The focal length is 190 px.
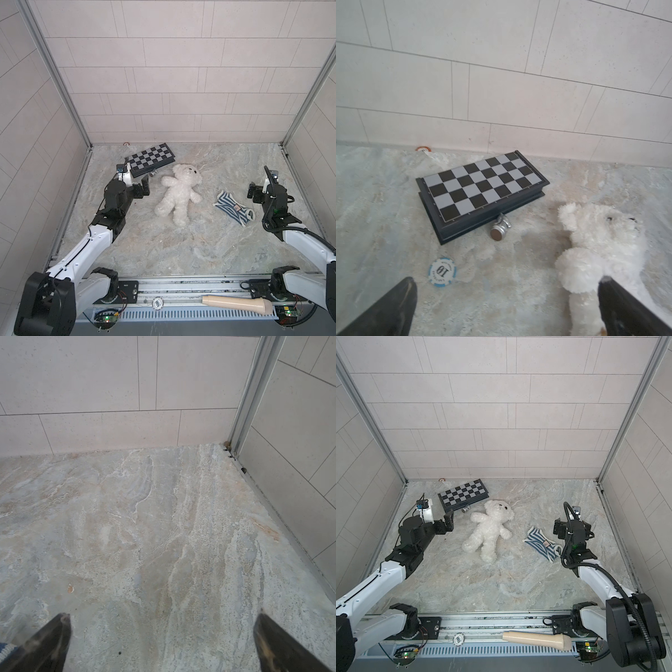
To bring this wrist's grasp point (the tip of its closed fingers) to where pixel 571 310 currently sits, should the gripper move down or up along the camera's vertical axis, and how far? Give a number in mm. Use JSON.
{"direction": "down", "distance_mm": 125}

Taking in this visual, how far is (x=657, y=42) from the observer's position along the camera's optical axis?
1.407ft

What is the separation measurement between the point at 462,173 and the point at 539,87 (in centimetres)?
26.4

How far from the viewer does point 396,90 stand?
1.401ft

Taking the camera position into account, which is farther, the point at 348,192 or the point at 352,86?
the point at 352,86

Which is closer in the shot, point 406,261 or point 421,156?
point 406,261

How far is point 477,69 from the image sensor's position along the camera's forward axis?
420mm

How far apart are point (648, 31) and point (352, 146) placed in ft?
2.30

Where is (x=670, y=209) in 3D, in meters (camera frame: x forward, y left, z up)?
(0.478, -0.434, -0.101)

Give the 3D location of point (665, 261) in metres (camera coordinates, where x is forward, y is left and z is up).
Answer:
(0.362, -0.326, -0.176)

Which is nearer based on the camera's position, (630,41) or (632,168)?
(630,41)

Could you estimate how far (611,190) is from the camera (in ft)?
1.61

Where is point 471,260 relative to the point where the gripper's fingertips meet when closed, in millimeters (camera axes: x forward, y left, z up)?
(210, 54, -86)

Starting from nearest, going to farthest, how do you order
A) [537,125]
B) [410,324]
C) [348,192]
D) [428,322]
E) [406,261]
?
[410,324] → [428,322] → [406,261] → [348,192] → [537,125]

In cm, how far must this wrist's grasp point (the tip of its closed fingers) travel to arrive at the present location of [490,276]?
22.3

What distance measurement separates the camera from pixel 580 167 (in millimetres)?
542

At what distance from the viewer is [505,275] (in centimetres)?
29.2

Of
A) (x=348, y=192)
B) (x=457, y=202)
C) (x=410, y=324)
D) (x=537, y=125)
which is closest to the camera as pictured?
(x=410, y=324)

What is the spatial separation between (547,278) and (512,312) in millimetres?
77

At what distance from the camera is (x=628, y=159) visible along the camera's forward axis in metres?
0.62

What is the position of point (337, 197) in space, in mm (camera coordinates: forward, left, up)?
(345, 304, -51)

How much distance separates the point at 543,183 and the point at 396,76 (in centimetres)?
37.9

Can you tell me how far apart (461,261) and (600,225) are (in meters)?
0.23

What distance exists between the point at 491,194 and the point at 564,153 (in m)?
0.32

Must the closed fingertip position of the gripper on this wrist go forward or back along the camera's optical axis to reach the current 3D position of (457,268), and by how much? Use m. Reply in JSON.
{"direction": "forward", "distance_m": 0.198}

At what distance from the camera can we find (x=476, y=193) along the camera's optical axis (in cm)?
35.8

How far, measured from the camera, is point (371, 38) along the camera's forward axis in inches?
14.52
